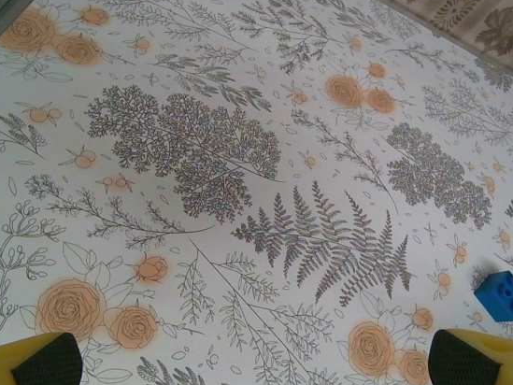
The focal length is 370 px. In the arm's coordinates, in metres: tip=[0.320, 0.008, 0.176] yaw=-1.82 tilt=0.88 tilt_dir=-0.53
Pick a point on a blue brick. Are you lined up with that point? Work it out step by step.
Blue brick: pixel (504, 297)
Spot straight below the gripper: (178, 355)
Gap right in the picture ≈ 0.267 m
Gap up in the picture ≈ 0.042 m
Picture right, in the arm's axes = (cos(yaw), sin(yaw)) = (cos(-1.82), sin(-1.82)) = (-0.247, -0.969)
Picture up, in the arm's axes = (-sin(yaw), cos(yaw)) = (0.969, -0.247)
Move = gap right * picture right + gap up * picture up = 0.267 * (-0.247, -0.969) + 0.042 * (0.969, -0.247) = (-0.025, -0.269) m
Goal = tip + move = (0.320, 0.008) + (-0.025, -0.269) = (0.295, -0.261) m
Distance to move = sqrt((-0.025)^2 + (-0.269)^2) = 0.270 m
Lined up (within 0.02 m)? 0.270 >= 0.02, so no
